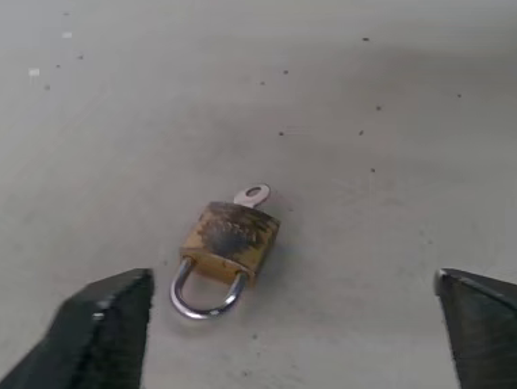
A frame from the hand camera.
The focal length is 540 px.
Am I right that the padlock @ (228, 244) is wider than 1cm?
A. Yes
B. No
A.
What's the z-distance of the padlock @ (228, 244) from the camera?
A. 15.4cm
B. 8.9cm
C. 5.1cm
A.
